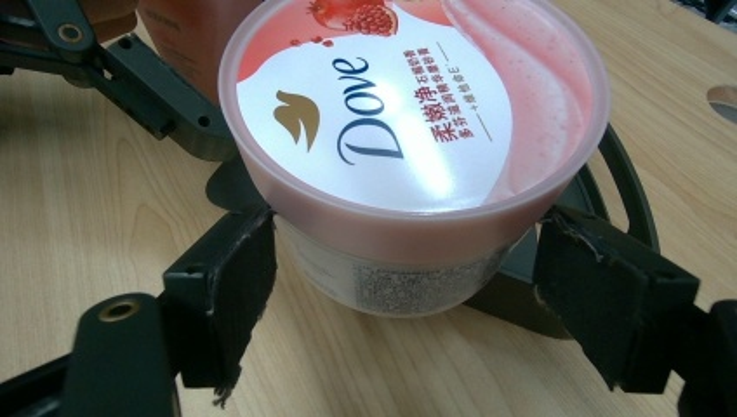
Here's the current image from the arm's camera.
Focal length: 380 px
Is the point at 287,172 less than 2 inches out from the lens?
No.
In this picture, how far from the camera is the point at 489,202? Use a full sentence.
The range from the camera to the point at 489,202 is 2.5 inches.
Quick one: depth of the point at 480,183? Use a full sentence.
The point at 480,183 is at a depth of 2.6 inches.
For my depth test, please say which of the point at 39,218 and the point at 329,108 is the farther object. Use a full sentence.
Depth comparison of the point at 39,218 and the point at 329,108: the farther is the point at 39,218.
Where along the depth axis is the point at 58,238, counting from the camera? Use a full sentence.
Measured from the camera, the point at 58,238 is 7.8 inches away.
Distance from camera to the point at 452,181: does it exceed 6 inches?
No.
How far does the point at 329,108 sit from the point at 489,202? Use a full sentence.
The distance of the point at 489,202 from the point at 329,108 is about 1.4 inches.
Find the distance between the point at 39,218 and the point at 58,238. Use a full sentence.
Taking depth into account, the point at 39,218 and the point at 58,238 are 0.8 inches apart.
